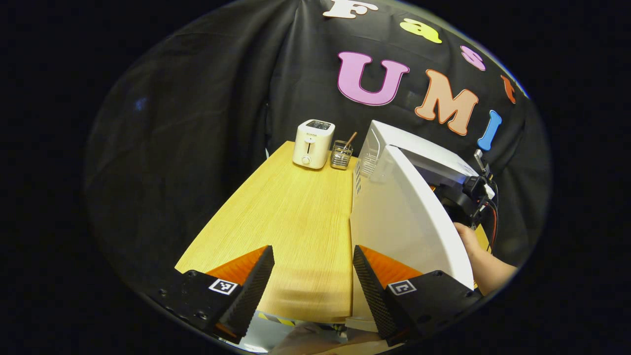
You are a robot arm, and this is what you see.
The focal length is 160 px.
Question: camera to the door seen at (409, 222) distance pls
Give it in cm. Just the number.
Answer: 15.8

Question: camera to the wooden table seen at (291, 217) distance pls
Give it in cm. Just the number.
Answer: 37.3

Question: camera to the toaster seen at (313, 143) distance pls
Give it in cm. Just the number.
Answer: 51.8

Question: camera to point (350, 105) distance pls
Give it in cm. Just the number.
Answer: 64.5

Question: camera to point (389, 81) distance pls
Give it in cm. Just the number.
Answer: 50.7

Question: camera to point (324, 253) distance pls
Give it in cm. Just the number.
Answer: 30.6

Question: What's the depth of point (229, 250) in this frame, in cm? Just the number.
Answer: 25.5

